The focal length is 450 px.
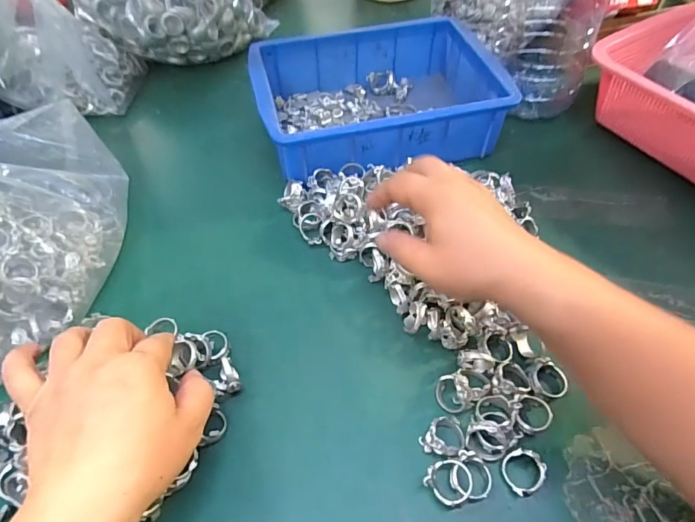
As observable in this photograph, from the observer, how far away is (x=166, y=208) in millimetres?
438

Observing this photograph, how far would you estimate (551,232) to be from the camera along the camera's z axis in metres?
0.408

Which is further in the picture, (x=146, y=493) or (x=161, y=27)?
(x=161, y=27)

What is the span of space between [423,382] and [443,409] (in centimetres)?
2.4

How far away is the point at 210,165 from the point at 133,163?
0.272 feet

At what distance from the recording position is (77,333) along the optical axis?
269mm

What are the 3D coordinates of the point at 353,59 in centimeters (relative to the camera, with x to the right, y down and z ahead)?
(0.8, -23.3, 52.2)

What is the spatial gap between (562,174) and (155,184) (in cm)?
41.9

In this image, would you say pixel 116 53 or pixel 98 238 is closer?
pixel 98 238

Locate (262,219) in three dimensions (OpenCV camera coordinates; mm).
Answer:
(-81, -39, 424)

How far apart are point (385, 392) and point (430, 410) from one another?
34 mm

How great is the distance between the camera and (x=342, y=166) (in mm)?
432

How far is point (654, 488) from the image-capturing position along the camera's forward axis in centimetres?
28.0

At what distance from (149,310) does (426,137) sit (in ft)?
0.968

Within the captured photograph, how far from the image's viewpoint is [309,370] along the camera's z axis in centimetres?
33.1

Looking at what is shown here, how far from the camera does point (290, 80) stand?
0.522 metres

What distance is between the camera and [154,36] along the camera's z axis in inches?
20.21

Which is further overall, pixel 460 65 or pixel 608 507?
pixel 460 65

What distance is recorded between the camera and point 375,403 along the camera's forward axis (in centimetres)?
31.6

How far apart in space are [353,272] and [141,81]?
1.310 ft

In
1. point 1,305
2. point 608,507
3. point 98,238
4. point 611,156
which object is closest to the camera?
point 608,507

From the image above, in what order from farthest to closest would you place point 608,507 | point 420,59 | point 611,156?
1. point 420,59
2. point 611,156
3. point 608,507

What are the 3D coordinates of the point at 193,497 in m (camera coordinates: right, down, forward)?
(-0.096, 0.148, 0.279)
